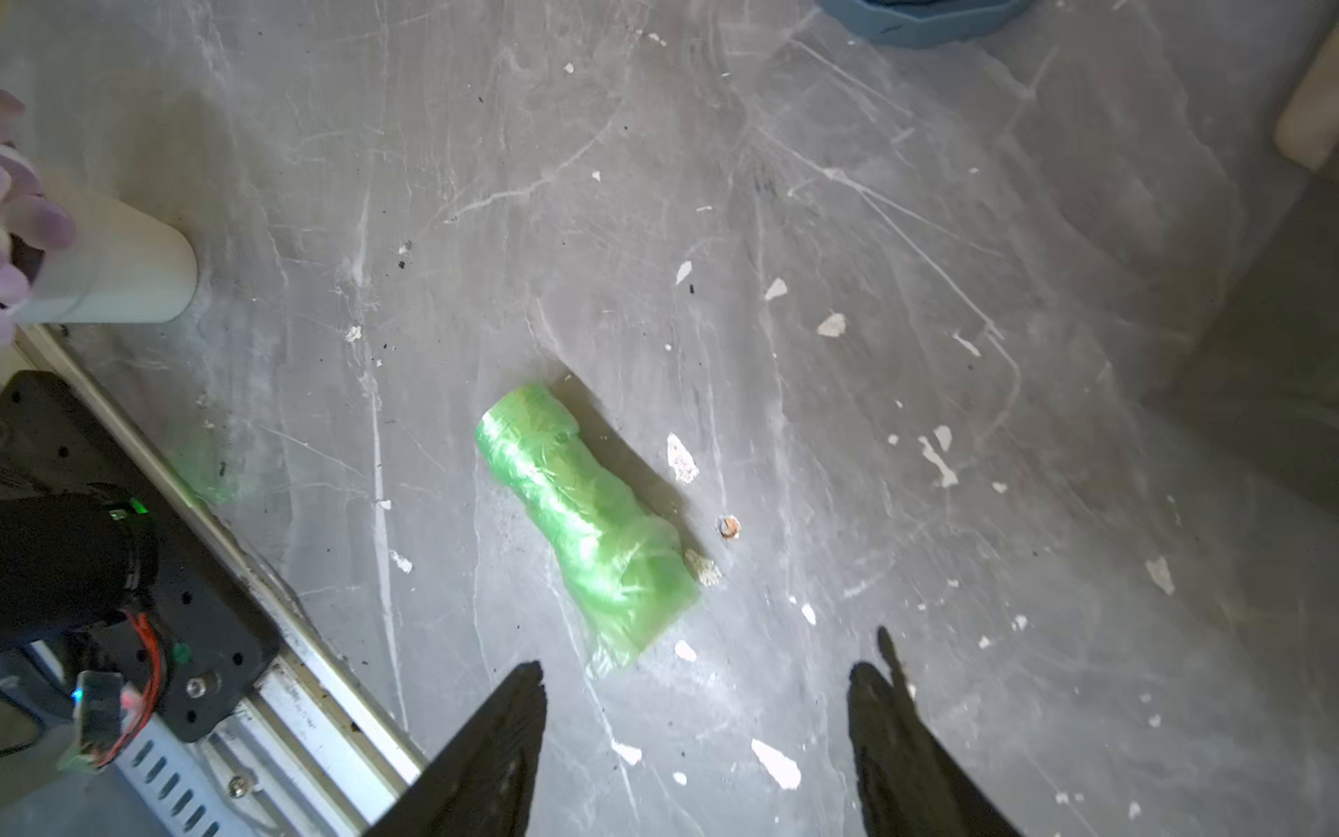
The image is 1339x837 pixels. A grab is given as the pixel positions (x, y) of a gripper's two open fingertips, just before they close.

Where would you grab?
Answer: [[557, 579], [644, 458]]

